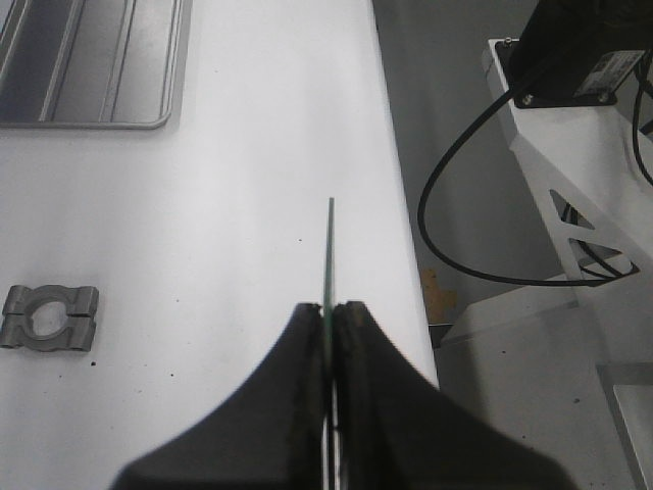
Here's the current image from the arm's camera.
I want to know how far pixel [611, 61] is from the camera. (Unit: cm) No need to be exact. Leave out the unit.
40
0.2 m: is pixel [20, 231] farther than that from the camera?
yep
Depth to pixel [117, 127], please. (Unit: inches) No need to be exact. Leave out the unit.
15
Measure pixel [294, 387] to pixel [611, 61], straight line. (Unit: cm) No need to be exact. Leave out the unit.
43
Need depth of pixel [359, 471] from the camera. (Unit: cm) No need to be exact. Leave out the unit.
8
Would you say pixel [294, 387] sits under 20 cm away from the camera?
yep
